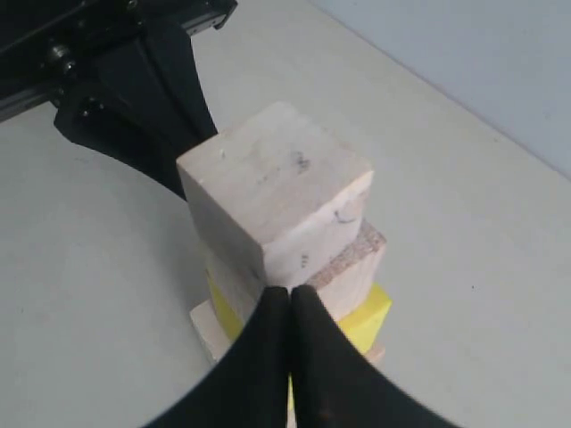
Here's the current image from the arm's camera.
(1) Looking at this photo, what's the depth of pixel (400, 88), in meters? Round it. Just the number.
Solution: 0.50
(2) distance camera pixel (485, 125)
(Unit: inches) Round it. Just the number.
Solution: 18
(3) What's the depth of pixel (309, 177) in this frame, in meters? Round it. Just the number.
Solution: 0.12
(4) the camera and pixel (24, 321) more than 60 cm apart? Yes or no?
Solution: no
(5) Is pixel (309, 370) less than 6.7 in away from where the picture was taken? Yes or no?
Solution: yes
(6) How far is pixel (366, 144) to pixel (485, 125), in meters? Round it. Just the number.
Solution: 0.13
